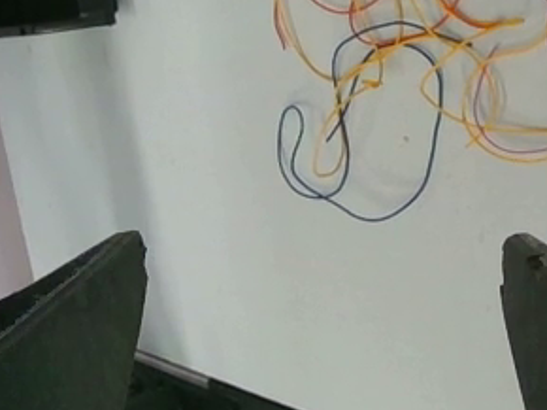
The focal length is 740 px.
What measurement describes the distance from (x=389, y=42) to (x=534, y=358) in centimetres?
37.2

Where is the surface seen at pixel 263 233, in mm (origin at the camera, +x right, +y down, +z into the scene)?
(-8, 23, 613)

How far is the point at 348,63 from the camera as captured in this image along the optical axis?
49.9 cm

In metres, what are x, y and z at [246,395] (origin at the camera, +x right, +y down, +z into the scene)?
(-0.024, 0.175, 0.695)

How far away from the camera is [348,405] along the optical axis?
604mm

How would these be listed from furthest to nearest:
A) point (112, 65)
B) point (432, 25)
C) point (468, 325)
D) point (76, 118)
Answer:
point (76, 118)
point (112, 65)
point (468, 325)
point (432, 25)

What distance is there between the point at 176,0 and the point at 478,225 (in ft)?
1.018

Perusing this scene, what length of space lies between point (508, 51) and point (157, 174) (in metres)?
0.374

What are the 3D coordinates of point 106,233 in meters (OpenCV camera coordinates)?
(-0.173, 0.029, 0.788)

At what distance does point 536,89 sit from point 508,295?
30.0 centimetres

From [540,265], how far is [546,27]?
12.35 inches

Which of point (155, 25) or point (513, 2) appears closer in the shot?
point (513, 2)

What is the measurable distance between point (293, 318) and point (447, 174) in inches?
8.28

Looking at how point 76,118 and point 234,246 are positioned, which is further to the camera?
point 76,118

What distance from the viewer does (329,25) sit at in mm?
501

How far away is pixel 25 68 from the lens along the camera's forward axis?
2.660ft

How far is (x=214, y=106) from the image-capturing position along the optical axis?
2.004ft

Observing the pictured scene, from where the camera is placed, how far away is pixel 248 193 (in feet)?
2.008

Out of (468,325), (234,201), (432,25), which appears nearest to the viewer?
(432,25)

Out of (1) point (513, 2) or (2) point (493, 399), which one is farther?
(2) point (493, 399)

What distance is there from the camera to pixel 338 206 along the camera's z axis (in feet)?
1.786

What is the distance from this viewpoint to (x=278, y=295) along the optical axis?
0.625 meters

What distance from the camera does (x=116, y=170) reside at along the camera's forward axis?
742mm
